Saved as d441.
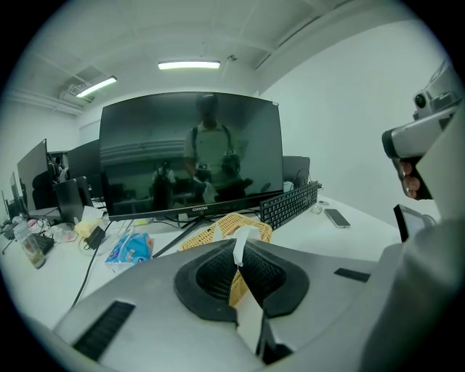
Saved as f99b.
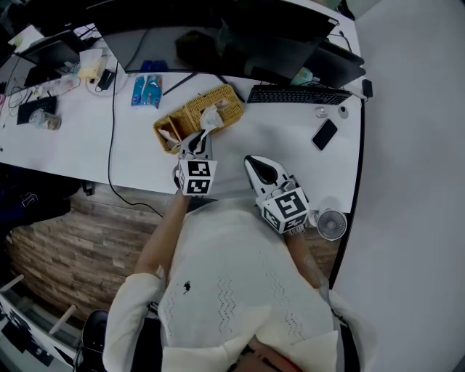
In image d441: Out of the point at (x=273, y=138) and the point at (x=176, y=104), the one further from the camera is the point at (x=273, y=138).
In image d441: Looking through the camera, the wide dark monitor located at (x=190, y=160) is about two hundred eighty-eight millimetres away.
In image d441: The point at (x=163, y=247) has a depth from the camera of two hundred eighty-seven millimetres.
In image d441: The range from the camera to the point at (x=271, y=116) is three hundred forty-nine millimetres.
